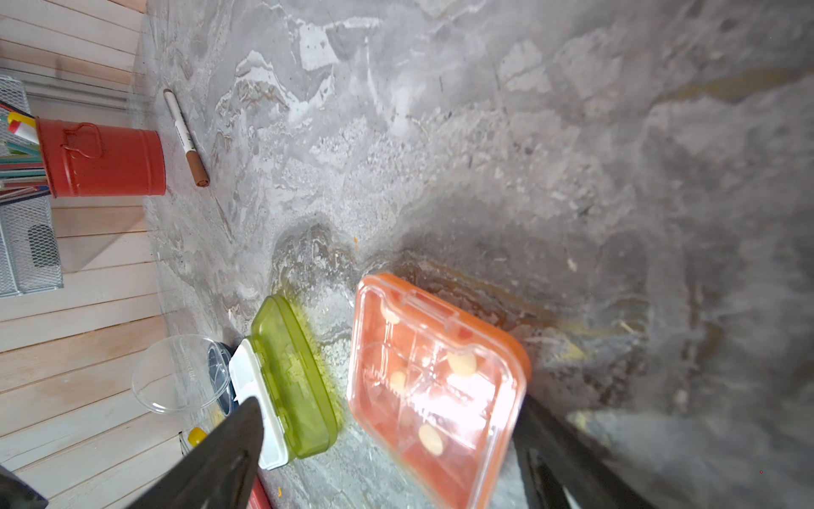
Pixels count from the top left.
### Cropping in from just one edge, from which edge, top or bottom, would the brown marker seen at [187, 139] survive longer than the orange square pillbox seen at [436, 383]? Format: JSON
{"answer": "bottom"}

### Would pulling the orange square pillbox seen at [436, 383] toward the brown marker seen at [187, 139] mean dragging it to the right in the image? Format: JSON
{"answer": "no"}

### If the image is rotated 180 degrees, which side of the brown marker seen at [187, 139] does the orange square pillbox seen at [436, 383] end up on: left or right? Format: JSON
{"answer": "left"}

